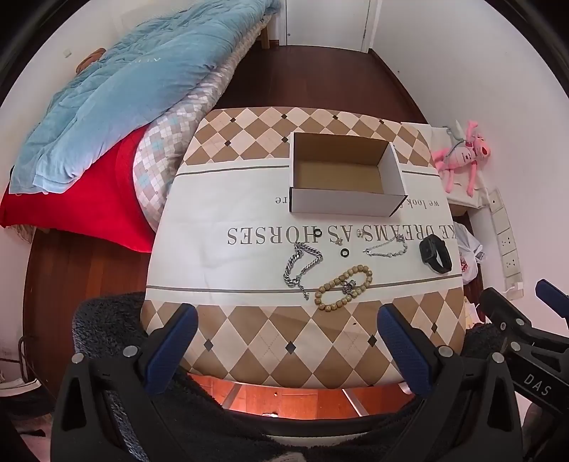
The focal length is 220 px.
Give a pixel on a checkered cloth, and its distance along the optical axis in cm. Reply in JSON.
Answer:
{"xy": [248, 341], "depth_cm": 28.5}

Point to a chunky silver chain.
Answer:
(299,264)

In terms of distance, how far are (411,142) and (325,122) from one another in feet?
0.712

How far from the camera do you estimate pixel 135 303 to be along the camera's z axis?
294 millimetres

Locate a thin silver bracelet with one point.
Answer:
[385, 249]

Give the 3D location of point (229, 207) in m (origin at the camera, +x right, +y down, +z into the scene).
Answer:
(-0.096, -0.058, 0.363)

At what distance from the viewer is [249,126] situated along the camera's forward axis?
0.438 metres

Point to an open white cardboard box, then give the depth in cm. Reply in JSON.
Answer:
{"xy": [342, 205], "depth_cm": 32.7}

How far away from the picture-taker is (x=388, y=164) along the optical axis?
1.126ft

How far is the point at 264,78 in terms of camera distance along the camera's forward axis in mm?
1272

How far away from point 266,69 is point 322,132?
146.3 centimetres

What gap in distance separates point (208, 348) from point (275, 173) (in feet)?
1.039

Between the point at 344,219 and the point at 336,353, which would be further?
the point at 344,219

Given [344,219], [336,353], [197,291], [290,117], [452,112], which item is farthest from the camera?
[452,112]

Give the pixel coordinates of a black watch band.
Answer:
(436,252)

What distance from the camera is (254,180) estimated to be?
1.255 feet

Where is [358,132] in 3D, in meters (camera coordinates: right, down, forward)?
(0.163, -0.246, 0.431)

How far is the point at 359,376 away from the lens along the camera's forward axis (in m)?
0.264

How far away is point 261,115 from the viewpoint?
45.2 cm

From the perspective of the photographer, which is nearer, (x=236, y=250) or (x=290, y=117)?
(x=236, y=250)

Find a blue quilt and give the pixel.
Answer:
[123,89]

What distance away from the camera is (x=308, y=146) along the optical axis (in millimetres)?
361

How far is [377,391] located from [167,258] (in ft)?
2.612
